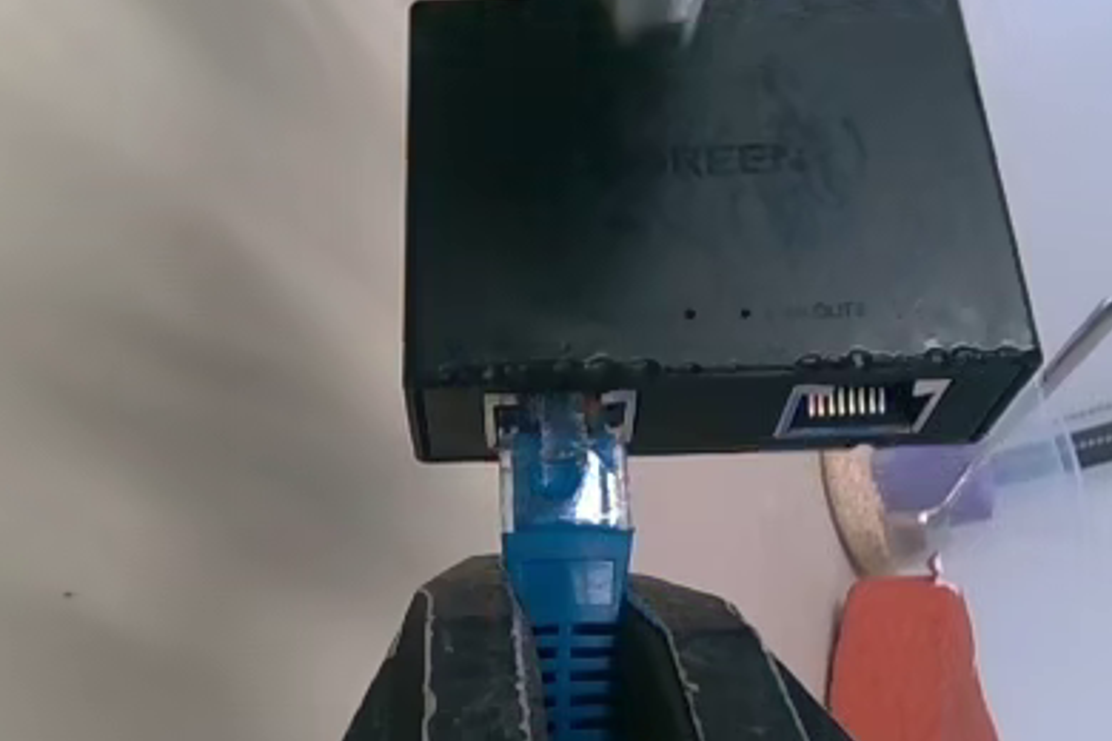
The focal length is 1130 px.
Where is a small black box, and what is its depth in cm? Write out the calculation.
Position in the image: (748, 223)
Edge pixels: (409, 232), (1004, 210)
Size in the image = √((1004 - 409)² + (232 - 210)²) = 595 px
Physical size ≈ 6.0 cm
Distance = focal length · physical size / size in the image = 1130 · 6.0 / 595 = 11.4 cm
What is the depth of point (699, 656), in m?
0.082
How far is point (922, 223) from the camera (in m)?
0.111
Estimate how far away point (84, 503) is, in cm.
16.7
